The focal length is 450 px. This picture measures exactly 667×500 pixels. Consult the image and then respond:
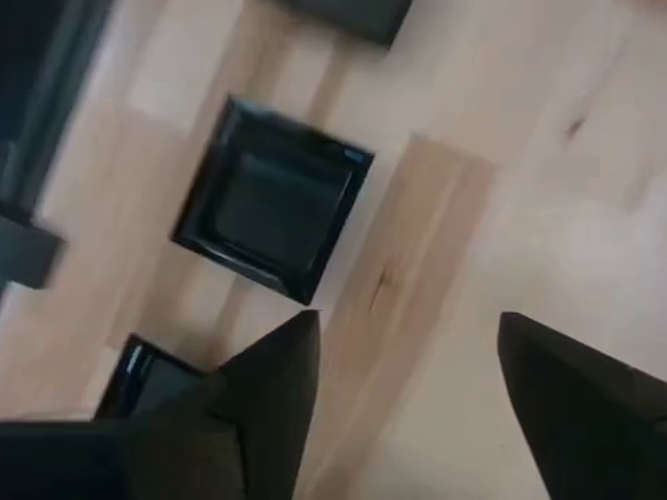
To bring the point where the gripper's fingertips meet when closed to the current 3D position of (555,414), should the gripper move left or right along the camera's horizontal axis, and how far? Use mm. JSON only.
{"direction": "right", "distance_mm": 21}

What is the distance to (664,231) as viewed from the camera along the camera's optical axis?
6.22 inches

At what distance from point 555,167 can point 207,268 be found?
0.15 meters

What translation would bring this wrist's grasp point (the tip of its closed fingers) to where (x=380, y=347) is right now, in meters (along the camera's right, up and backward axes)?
(0.000, -0.021, -0.073)

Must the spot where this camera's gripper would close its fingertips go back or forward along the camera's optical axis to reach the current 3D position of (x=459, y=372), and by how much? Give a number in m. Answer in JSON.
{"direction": "forward", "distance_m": 0.067}

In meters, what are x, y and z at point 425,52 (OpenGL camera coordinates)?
(0.037, 0.078, -0.176)

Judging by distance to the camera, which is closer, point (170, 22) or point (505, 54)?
point (505, 54)

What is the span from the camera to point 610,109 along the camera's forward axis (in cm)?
16.2

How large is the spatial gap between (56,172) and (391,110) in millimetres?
152

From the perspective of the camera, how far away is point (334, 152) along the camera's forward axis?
17.4cm

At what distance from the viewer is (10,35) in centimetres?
21.5

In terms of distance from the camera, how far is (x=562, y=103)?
0.17 metres

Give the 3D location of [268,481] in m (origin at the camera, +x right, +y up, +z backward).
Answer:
(-0.010, -0.036, -0.071)

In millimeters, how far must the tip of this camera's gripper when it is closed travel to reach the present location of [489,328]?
78

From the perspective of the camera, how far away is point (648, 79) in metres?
0.16

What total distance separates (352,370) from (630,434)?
0.432 ft

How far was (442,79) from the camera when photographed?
17.5 centimetres

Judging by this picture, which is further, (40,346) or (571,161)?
(40,346)

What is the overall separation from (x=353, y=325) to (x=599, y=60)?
0.14 metres

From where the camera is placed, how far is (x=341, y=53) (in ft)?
0.60

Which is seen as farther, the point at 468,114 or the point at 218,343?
the point at 218,343

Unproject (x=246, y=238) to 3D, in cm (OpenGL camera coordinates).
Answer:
(-3.5, 0.5, -18.7)

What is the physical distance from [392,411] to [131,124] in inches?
6.52

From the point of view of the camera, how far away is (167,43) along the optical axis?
7.82 inches

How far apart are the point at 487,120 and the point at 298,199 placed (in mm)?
81
